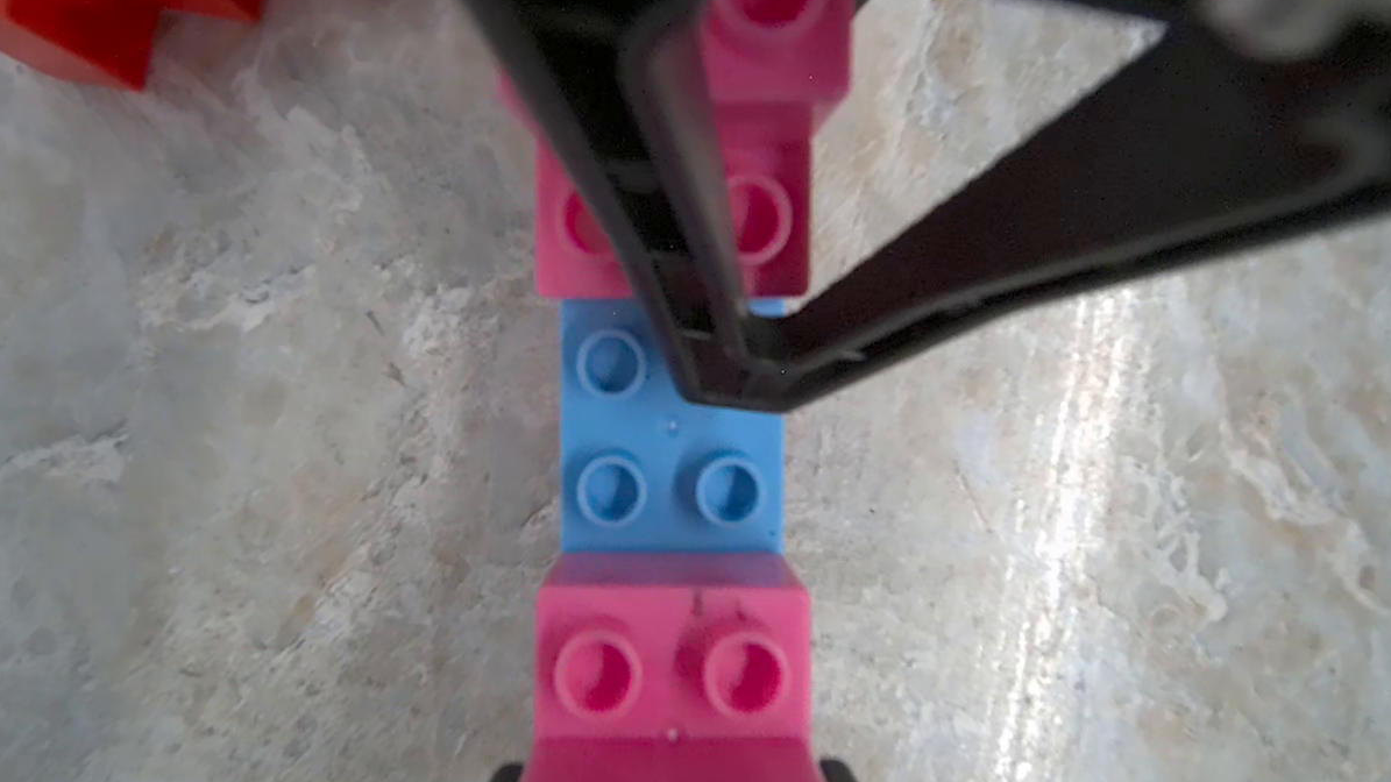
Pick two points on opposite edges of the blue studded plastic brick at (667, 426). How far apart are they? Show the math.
True span: about 3.1 cm
Edge pixels: (561, 426), (782, 426)
Span in the image = 782 - 561 = 221 px
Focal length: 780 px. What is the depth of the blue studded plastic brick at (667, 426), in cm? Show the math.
Distance = focal length * true span / span in the image = 780 * 3.1 / 221 = 10.9 cm
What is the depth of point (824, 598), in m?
0.147
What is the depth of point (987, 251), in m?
0.065
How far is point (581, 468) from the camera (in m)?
0.108
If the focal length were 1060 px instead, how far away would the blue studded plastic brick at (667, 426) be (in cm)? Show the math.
Distance = focal length * true span / span in the image = 1060 * 3.1 / 221 = 14.9 cm
